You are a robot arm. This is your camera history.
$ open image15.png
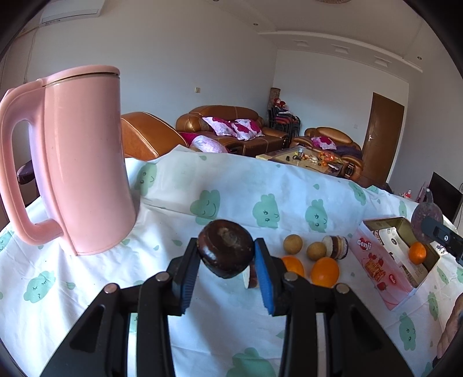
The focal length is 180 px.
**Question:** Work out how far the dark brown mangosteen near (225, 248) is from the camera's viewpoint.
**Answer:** Approximately 103 mm.

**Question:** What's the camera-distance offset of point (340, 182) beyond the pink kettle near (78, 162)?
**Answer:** Approximately 170 mm.

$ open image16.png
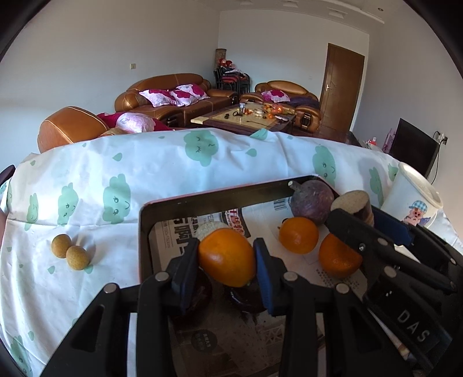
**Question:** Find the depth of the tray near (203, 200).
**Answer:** Approximately 162 mm.

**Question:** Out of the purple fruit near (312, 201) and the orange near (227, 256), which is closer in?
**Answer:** The orange.

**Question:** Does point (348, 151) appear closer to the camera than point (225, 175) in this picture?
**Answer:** No.

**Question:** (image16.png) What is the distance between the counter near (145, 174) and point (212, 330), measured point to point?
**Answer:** Approximately 179 mm.

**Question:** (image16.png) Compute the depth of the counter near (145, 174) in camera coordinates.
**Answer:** Approximately 196 mm.

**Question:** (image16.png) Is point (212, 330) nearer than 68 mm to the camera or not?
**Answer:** No.

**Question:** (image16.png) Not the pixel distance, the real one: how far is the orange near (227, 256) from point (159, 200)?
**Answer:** Approximately 81 mm.

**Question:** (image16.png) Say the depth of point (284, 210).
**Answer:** Approximately 205 mm.

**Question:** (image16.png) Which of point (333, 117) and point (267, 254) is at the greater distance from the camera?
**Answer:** Point (333, 117).

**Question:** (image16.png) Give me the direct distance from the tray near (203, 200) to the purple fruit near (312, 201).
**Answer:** Approximately 108 mm.

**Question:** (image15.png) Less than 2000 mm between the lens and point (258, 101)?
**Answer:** No.

